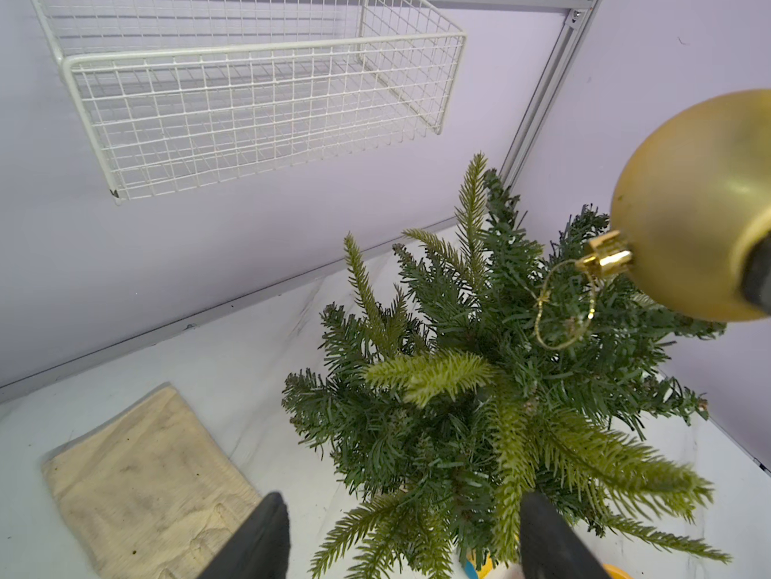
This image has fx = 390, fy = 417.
The shiny gold ornament at pixel (761, 159), left or right of the fingertips, and how much? That's 8.2 cm right.
how far do the fingers have to go forward to get to the shiny gold ornament at pixel (761, 159) 3.2 cm from the fingertips.
Find the gripper-frame vertical offset from the pointing axis to the shiny gold ornament at pixel (761, 159). Offset is 7.4 cm up.
